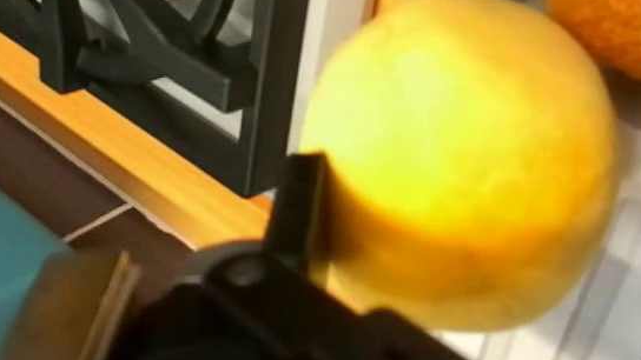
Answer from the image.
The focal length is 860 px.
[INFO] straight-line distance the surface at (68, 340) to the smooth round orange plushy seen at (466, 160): 65 mm
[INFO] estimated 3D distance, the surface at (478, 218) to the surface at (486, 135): 14 mm
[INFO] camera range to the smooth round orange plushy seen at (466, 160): 138 mm
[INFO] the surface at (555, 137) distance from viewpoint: 138 mm
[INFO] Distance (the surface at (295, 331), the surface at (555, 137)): 61 mm
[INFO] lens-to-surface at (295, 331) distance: 100 mm
